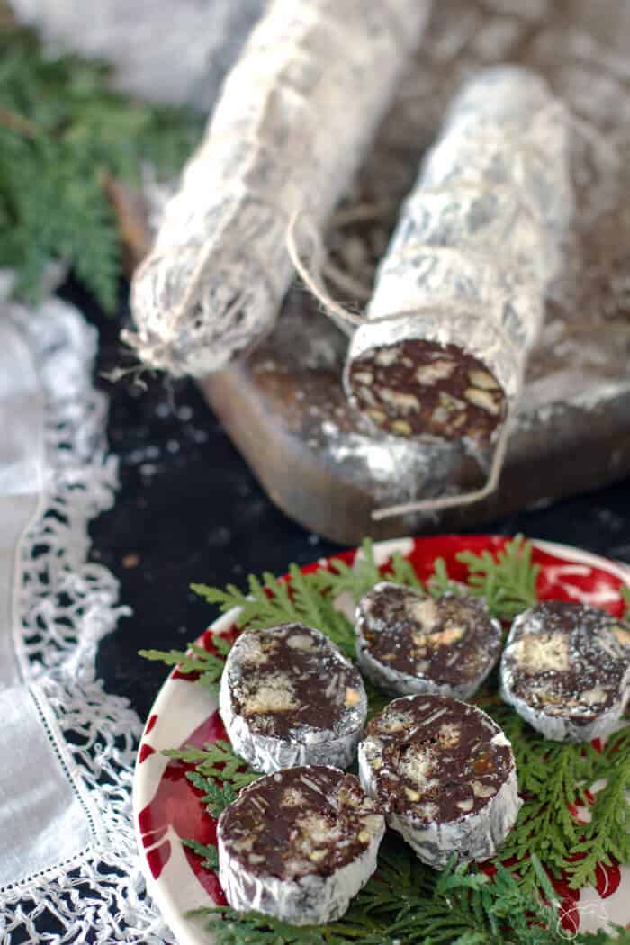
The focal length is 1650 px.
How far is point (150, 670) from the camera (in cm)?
53.5
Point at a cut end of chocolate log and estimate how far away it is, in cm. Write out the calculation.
Position in the image: (299, 845)
Edges: (225, 890), (374, 801)
Size in pixels = sqrt((374 - 225)^2 + (890 - 801)^2) = 174 px
Real size ≈ 4.6 cm
Distance = focal length * real size / size in pixels = 1650 * 4.6 / 174 = 43.6 cm
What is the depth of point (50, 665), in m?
0.531
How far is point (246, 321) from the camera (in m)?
0.544
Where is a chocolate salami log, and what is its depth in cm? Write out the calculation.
Position in the image: (469, 265)
Edges: (412, 435), (531, 75)
Size in pixels = sqrt((531 - 412)^2 + (435 - 75)^2) = 379 px
Real size ≈ 12.5 cm
Distance = focal length * real size / size in pixels = 1650 * 12.5 / 379 = 54.4 cm
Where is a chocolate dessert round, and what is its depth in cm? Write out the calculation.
Position in the image: (440, 777)
Edges: (389, 703), (493, 854)
Size in pixels = sqrt((493 - 389)^2 + (854 - 703)^2) = 183 px
Real size ≈ 5.0 cm
Distance = focal length * real size / size in pixels = 1650 * 5.0 / 183 = 45.1 cm
